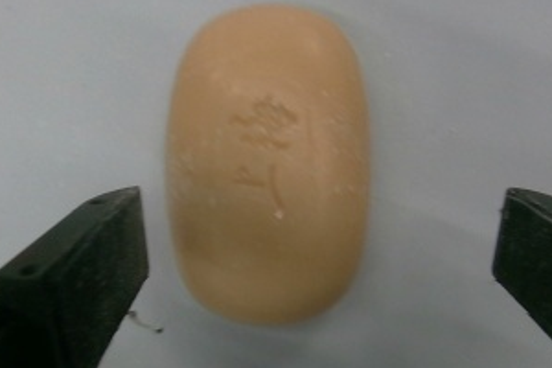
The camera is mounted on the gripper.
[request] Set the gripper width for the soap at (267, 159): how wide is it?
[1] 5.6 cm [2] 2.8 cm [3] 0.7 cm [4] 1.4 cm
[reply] 1
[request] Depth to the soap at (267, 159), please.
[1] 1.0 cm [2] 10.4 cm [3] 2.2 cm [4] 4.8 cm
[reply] 2
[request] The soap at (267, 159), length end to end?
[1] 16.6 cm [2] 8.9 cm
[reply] 2
